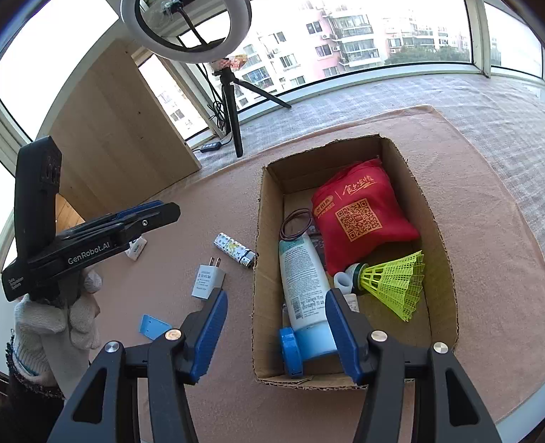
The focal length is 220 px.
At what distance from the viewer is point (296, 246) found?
0.800 ft

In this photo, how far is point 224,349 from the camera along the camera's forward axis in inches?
9.32

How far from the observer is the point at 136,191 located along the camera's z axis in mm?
541

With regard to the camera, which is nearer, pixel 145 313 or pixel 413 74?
pixel 145 313

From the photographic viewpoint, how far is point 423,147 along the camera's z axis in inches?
11.01

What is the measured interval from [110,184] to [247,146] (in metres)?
0.433

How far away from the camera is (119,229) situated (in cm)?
12.2

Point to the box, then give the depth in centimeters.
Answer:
[438,240], 15.0 centimeters

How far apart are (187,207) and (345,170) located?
32.2 cm

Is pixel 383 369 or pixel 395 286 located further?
pixel 395 286

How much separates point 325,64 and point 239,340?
635 millimetres

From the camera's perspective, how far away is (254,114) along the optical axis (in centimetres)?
53.9

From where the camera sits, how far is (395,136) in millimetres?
315

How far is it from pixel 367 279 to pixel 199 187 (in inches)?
15.28

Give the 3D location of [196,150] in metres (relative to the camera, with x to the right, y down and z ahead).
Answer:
(-0.217, -0.206, 0.582)

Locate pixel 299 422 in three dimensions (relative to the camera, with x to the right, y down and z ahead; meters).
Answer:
(0.027, 0.207, 0.153)

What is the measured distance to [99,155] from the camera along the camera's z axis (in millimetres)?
449

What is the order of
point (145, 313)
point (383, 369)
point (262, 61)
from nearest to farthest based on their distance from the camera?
point (383, 369), point (145, 313), point (262, 61)
